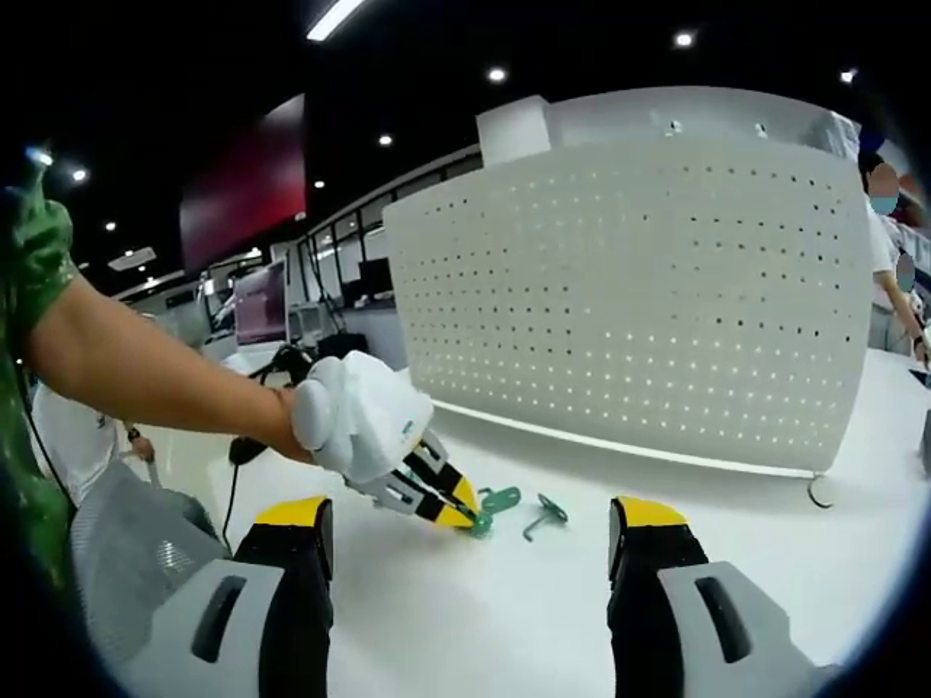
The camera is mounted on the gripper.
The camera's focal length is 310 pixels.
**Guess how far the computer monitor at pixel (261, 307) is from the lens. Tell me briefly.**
Roughly 740 mm.

